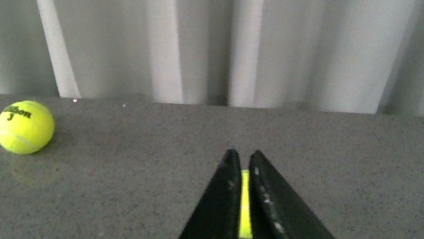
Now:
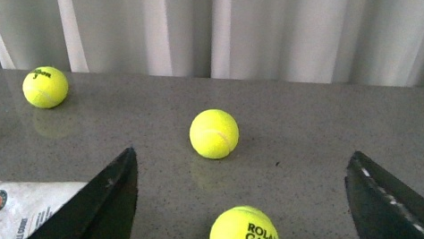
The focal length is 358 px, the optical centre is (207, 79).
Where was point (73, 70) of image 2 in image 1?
[62, 95]
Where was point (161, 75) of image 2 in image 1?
[169, 102]
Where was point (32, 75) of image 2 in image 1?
[7, 115]
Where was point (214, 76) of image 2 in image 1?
[234, 104]
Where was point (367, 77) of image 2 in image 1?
[416, 106]
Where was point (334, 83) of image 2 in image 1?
[379, 114]
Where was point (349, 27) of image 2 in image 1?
[402, 48]
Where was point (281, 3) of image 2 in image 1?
[320, 18]
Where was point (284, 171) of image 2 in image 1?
out of view
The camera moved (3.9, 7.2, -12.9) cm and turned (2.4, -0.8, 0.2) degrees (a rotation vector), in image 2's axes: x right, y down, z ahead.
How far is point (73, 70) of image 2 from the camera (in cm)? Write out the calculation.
Match in image 1: (62, 95)
Lens distortion: small
Corrected for the turn = (62, 95) rotated by (-2.4, 0.8, -0.2) degrees = (67, 110)
Shift in y = 110 - 70 = 40 px
Pixels from centre = 110 - 79 = 31 px
Depth = (focal length × move down - pixels from centre × move ahead) / shift = (358 × 7.2 - 31 × (-12.9)) / 40 = (2577.6 - (-399.9)) / 40 = 2977.5 / 40 = 74.4 cm
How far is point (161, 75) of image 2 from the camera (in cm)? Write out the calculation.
Match in image 1: (169, 102)
Lens distortion: small
Corrected for the turn = (169, 102) rotated by (-2.4, 0.8, -0.2) degrees = (174, 117)
Shift in y = 117 - 75 = 42 px
Pixels from centre = 117 - 79 = 38 px
Depth = (focal length × move down - pixels from centre × move ahead) / shift = (358 × 7.2 - 38 × (-12.9)) / 42 = (2577.6 - (-490.2)) / 42 = 3067.8 / 42 = 73.0 cm
